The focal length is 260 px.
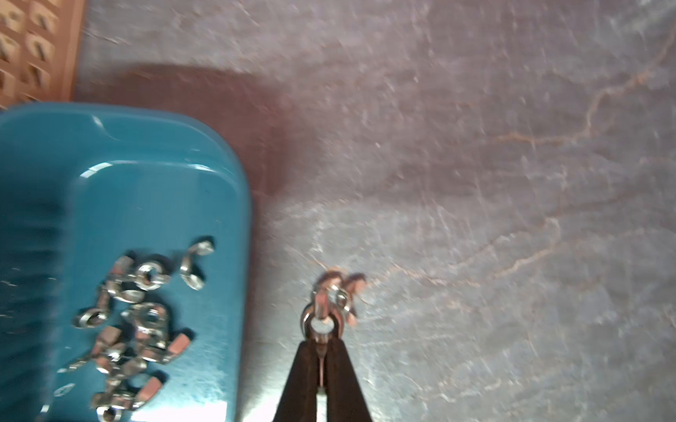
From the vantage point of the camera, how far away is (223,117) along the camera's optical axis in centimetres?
20.2

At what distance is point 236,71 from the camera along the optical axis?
0.674 feet

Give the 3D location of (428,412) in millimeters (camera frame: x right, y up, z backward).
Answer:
(68, -142, -204)

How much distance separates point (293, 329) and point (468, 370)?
137 mm

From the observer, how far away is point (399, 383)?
20.3cm

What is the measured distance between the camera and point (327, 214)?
206 mm

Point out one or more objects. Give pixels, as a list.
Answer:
- wing nut [320,322]

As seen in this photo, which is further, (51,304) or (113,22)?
(113,22)

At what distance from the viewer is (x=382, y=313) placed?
0.673ft

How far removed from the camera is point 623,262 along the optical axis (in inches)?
8.90

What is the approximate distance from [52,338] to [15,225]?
0.081 m

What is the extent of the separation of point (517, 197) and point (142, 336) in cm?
30.4

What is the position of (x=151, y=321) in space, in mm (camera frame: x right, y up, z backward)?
(-137, -76, -183)

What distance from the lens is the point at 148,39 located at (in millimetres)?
200

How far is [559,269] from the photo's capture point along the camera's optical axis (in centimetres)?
22.1

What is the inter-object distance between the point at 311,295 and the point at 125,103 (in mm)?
205

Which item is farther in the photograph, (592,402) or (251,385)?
(592,402)
